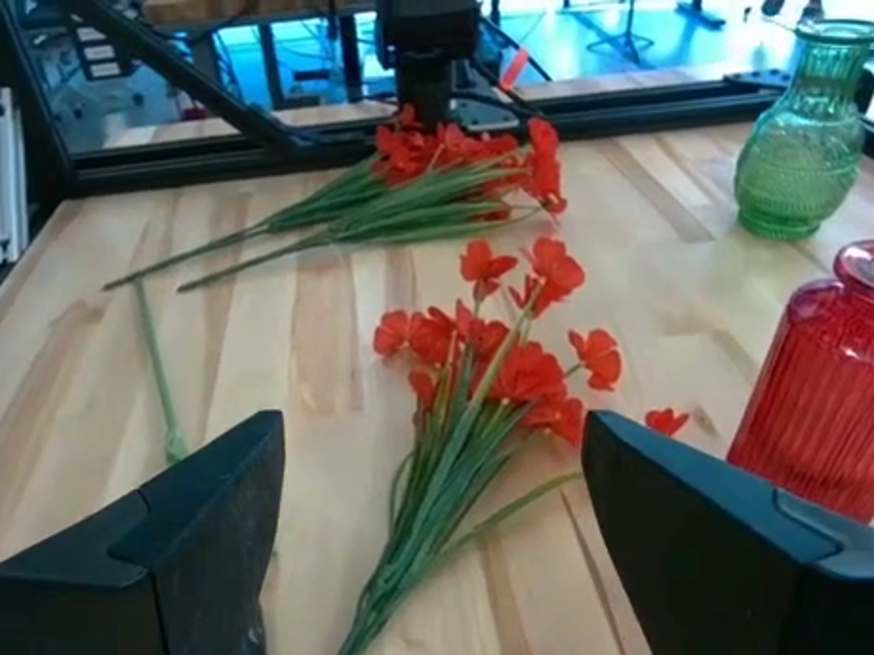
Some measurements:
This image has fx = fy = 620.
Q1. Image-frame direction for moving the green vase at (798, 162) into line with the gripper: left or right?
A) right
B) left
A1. B) left

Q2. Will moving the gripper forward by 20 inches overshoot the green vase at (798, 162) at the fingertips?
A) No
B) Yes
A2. B) Yes

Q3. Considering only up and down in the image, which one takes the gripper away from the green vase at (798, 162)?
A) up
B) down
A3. B) down

